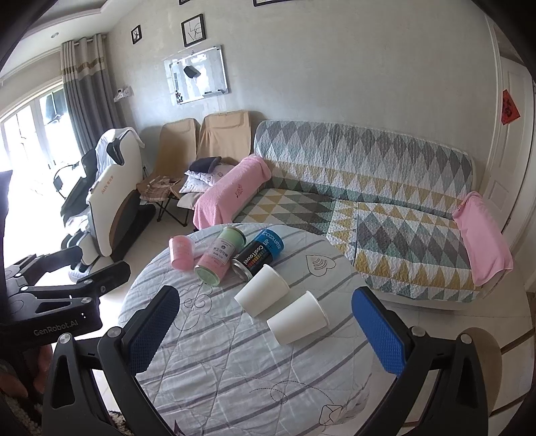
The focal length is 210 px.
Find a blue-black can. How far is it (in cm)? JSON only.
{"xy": [260, 253], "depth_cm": 43.2}
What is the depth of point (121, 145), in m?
1.457
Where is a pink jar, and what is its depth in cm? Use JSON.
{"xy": [182, 252], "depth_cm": 46.3}
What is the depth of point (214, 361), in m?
0.311
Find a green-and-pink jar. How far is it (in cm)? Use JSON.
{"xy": [219, 257], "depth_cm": 43.3}
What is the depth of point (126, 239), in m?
1.668
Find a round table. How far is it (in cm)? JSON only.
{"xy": [235, 362], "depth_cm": 30.8}
